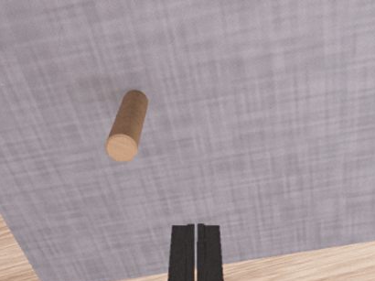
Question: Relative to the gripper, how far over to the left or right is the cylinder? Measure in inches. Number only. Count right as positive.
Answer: -1.7

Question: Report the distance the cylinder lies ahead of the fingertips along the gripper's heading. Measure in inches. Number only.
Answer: 5.0

